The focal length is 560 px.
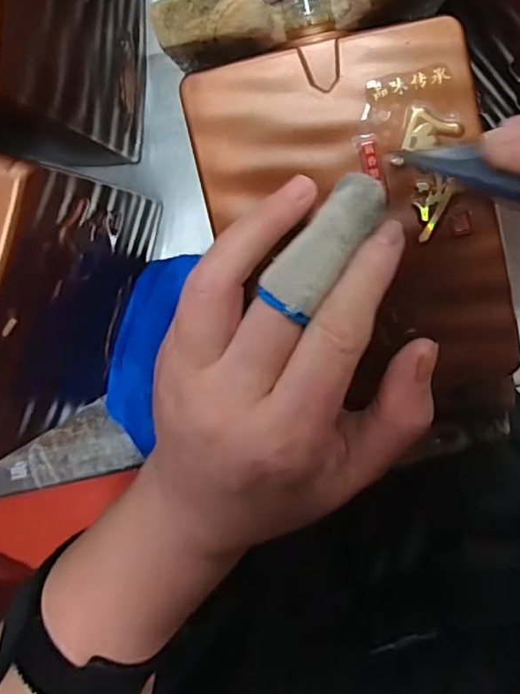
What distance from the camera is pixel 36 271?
0.215 meters

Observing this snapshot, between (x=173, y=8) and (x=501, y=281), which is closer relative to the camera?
(x=173, y=8)

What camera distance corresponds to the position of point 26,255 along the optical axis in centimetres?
20.5

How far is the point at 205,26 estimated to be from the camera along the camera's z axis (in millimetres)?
180

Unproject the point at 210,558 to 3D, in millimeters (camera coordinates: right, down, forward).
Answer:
(-18, 78, 258)

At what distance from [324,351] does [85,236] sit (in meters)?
0.119

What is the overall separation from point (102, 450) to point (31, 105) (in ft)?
0.677

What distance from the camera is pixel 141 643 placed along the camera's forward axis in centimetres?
27.7

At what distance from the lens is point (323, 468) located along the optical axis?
211 millimetres

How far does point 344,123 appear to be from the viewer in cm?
19.8

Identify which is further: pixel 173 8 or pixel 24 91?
pixel 24 91

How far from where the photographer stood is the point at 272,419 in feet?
0.633

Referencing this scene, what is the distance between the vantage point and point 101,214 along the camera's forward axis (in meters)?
0.249

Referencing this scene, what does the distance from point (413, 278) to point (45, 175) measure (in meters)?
0.144

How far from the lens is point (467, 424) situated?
28.5 cm

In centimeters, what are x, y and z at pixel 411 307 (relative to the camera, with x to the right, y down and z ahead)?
(6.2, -1.8, 22.4)

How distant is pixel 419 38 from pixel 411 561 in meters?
0.307

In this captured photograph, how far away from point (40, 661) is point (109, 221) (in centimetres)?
18.3

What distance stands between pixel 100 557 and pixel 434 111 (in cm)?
22.8

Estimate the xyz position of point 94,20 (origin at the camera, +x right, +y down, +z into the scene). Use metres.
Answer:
(-0.081, -0.158, 0.247)
